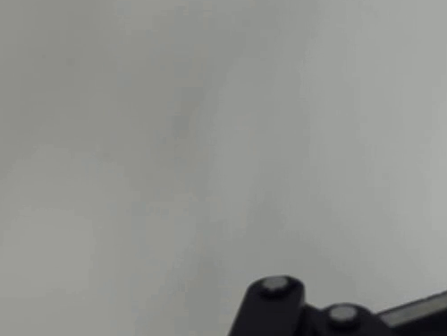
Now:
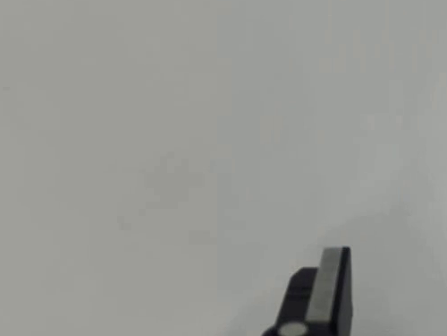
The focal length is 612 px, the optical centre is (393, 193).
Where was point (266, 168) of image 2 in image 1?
[29, 225]
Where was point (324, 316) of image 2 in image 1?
on the gripper
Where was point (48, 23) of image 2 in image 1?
out of view
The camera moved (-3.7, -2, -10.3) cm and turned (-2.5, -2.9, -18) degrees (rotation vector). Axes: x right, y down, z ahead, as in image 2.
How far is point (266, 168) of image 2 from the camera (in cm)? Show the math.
Match in image 1: (29, 225)
Lens distortion: small
Corrected for the turn = (29, 225) rotated by (2.5, 2.9, 18) degrees = (80, 92)
Parallax in x = 80 - 266 = -186 px
Pixels from centre = 80 - 393 = -313 px
Depth = (focal length * move right - pixels from centre * move ahead) / parallax = (612 * (-3.7) - (-313) * (-10.3)) / (-186) = (-2264.4 - 3223.9) / (-186) = -5488.3 / (-186) = 29.5 cm
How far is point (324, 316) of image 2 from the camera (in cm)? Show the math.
Match in image 1: it moves with the camera, so can't triangulate
Depth ≈ 12.0 cm
